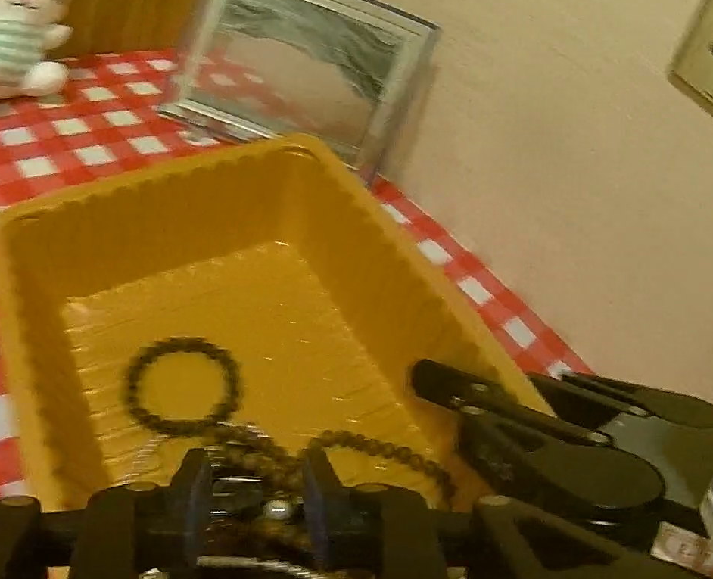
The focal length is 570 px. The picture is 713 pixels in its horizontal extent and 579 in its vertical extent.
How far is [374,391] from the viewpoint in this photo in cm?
30.9

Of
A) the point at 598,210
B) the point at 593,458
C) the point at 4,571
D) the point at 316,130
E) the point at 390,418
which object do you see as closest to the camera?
the point at 4,571

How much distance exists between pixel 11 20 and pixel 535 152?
0.478 m

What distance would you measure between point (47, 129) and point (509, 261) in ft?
1.429

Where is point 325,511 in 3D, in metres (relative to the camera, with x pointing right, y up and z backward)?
(-0.005, -0.041, -0.099)

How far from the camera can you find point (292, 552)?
204 mm

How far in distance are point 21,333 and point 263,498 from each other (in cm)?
12.8

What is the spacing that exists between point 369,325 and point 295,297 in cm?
5.7

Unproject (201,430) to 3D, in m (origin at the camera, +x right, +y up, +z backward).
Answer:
(-0.075, -0.069, -0.265)

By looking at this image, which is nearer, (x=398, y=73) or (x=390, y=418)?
(x=390, y=418)

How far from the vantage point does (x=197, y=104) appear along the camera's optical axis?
0.492 meters

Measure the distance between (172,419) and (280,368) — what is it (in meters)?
0.070

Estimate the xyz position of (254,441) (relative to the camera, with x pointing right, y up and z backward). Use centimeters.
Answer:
(-4.7, -7.2, -25.8)

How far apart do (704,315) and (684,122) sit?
0.149 m

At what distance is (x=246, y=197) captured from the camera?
34.9cm

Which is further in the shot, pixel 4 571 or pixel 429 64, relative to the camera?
pixel 429 64

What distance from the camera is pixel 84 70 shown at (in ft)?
1.757

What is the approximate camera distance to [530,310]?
0.494m

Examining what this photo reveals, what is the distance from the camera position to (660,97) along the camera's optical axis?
37.7 centimetres

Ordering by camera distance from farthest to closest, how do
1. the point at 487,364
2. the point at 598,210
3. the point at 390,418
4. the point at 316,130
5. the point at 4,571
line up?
the point at 316,130, the point at 598,210, the point at 390,418, the point at 487,364, the point at 4,571

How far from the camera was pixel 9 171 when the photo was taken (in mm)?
376

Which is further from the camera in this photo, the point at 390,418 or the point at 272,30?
the point at 272,30

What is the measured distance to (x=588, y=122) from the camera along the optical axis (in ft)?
1.402
